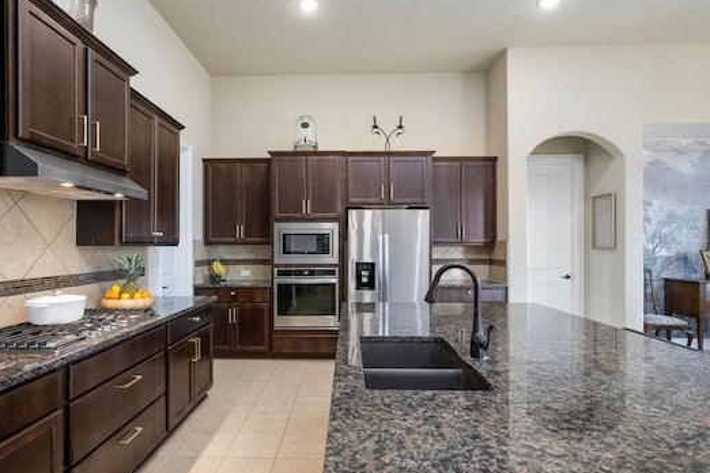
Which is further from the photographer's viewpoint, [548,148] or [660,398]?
[548,148]

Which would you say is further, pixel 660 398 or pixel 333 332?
pixel 333 332

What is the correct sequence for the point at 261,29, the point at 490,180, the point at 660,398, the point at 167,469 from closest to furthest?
the point at 660,398
the point at 167,469
the point at 261,29
the point at 490,180

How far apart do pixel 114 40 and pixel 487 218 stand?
3.80 metres

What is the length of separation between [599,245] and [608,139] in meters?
1.16

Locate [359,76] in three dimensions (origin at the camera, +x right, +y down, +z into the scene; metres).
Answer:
(0.05, -1.91, 4.73)

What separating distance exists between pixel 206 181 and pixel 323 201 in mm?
1395

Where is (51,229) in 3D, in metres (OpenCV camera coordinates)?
(-1.73, -0.04, 2.16)

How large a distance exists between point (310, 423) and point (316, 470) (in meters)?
0.57

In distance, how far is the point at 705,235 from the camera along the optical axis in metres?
4.85

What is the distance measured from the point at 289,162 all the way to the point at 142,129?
5.64ft

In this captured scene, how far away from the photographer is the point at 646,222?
4.89 meters

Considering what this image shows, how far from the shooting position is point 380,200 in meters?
4.24

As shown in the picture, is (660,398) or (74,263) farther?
(74,263)

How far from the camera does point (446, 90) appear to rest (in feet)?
15.6

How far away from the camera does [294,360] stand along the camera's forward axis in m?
4.20

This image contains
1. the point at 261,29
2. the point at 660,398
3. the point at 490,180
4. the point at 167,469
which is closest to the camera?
the point at 660,398

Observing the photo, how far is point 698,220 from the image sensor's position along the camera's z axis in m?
4.86

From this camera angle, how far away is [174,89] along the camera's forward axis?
3720mm

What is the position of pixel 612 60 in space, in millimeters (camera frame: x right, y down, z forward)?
(2615, -1792, 4125)

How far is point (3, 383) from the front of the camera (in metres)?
1.20

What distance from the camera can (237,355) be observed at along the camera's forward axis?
423cm

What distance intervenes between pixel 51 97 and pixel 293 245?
2648 mm
